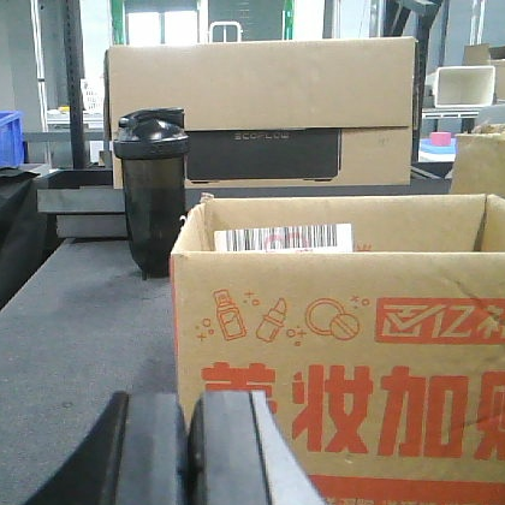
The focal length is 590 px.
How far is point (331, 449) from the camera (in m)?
0.30
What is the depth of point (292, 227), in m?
0.42
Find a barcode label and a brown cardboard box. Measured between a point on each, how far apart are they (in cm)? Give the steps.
Barcode label: pixel (309, 237), depth ≈ 42.2 cm
Brown cardboard box: pixel (411, 357), depth ≈ 28.4 cm
Difference across the image ≈ 6.5 cm
Depth difference = 42.2 - 28.4 = 13.8 cm
Distance = √(difference across the image² + depth difference²) = √(6.5² + 13.8²) = 15.3 cm
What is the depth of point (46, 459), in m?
0.39
